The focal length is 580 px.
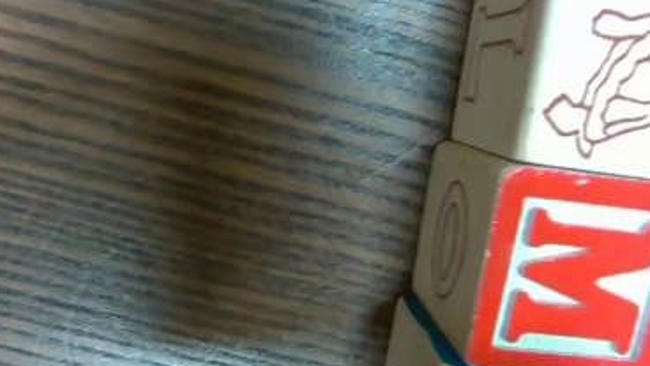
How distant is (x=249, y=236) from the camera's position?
107 mm

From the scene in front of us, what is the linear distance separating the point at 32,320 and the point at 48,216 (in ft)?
0.07

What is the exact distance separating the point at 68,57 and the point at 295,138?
4.3 cm

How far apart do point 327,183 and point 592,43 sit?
0.161 ft

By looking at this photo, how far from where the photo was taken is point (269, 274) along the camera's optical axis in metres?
0.11

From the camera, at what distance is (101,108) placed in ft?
0.33

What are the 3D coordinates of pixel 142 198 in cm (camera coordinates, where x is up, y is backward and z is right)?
(-0.3, -10.3, -3.4)

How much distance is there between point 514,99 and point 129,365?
0.08 meters

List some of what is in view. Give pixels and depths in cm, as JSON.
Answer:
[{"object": "turtle block", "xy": [617, 43], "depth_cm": 7.8}]

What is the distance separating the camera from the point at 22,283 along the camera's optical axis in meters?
0.10

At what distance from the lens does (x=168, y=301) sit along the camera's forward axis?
10.8 cm

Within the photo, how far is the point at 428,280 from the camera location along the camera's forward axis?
0.10 meters

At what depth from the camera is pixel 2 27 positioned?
95 mm

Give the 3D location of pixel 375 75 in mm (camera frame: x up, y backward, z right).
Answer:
(19, -105, 9)

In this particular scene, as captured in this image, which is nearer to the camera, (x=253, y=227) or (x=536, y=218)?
(x=536, y=218)

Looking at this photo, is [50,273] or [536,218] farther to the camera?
[50,273]

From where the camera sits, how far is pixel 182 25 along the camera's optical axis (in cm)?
9.9
